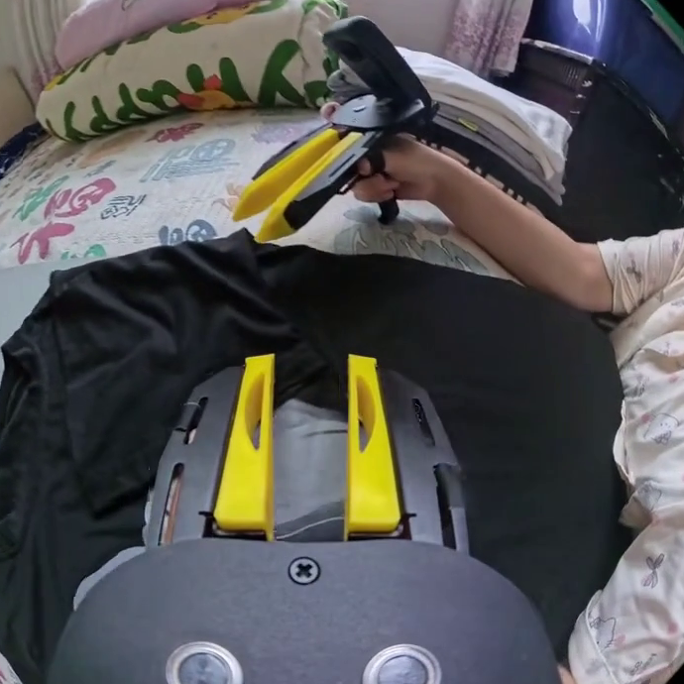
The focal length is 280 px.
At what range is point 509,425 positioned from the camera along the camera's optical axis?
0.591 feet

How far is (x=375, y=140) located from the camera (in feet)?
0.57

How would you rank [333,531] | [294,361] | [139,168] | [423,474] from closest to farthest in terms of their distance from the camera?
1. [423,474]
2. [333,531]
3. [294,361]
4. [139,168]

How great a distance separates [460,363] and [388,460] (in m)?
0.15

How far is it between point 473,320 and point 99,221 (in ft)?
1.48

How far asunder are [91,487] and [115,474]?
2.4 centimetres

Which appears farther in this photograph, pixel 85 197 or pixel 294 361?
pixel 85 197

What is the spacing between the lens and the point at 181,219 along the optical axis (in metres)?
0.26

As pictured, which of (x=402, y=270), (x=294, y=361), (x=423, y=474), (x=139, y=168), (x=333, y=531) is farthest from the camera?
(x=139, y=168)

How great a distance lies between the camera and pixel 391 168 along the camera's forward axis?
0.23 meters

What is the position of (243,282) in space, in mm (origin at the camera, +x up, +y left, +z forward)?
(49, 78, 209)

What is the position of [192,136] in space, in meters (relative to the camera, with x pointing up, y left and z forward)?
(0.400, 0.273, 0.397)

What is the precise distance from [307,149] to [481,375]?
0.22m

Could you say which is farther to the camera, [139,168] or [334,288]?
[139,168]

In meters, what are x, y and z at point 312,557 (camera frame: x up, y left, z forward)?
(-0.043, 0.005, 0.045)

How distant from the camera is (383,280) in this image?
231 mm

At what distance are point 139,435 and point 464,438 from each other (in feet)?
0.72

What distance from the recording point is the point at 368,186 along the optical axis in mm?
235

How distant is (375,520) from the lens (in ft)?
0.19

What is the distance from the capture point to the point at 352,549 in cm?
4.7

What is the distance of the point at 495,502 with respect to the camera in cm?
15.2

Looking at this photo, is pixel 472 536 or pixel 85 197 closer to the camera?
pixel 472 536

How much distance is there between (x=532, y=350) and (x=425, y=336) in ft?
0.35
